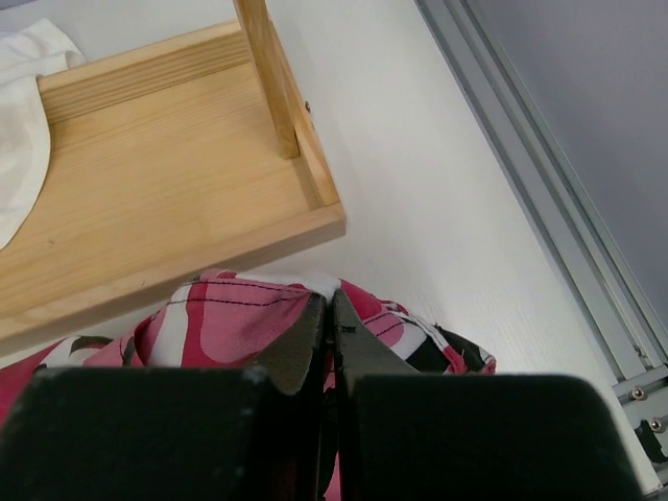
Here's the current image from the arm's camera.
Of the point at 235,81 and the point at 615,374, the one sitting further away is the point at 235,81.
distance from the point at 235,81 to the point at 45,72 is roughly 0.19 m
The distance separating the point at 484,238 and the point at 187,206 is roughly 0.29 m.
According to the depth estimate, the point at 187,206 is 0.40 m from the camera.
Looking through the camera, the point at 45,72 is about 0.40 m away.
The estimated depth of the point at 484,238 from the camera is 0.40 m.
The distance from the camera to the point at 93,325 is 0.37 m.
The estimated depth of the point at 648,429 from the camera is 0.37 m.
